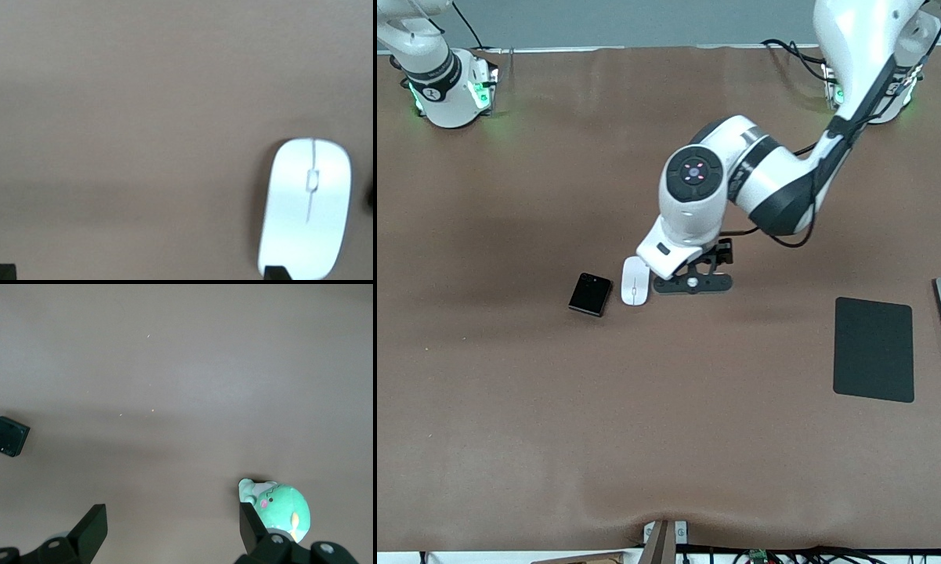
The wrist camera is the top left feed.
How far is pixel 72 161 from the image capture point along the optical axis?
0.311 metres

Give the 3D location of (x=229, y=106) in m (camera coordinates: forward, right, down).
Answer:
(0.304, 0.031, -0.024)

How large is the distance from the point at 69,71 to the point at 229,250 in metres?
0.182

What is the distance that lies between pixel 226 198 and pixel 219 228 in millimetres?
25

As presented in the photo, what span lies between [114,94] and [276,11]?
5.00 inches

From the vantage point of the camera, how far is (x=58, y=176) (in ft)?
1.028

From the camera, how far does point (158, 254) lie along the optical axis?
32.9 cm

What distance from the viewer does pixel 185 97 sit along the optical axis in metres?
0.302

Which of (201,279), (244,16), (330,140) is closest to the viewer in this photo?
(244,16)

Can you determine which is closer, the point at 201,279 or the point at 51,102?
the point at 51,102

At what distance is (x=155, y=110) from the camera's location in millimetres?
304

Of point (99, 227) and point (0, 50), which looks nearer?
point (0, 50)

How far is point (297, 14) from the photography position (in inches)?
11.46

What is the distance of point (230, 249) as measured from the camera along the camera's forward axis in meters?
0.328

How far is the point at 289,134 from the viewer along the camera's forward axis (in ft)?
1.016

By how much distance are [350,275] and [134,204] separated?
0.583 feet

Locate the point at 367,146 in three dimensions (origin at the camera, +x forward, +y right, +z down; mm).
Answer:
(313, 132, 5)

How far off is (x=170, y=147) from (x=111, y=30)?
0.094 metres

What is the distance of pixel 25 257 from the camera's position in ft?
1.073

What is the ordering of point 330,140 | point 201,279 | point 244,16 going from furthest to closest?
point 201,279 → point 330,140 → point 244,16

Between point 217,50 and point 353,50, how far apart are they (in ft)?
0.311

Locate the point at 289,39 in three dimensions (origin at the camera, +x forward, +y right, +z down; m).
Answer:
(0.295, 0.072, -0.070)

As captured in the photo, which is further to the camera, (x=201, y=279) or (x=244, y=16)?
(x=201, y=279)
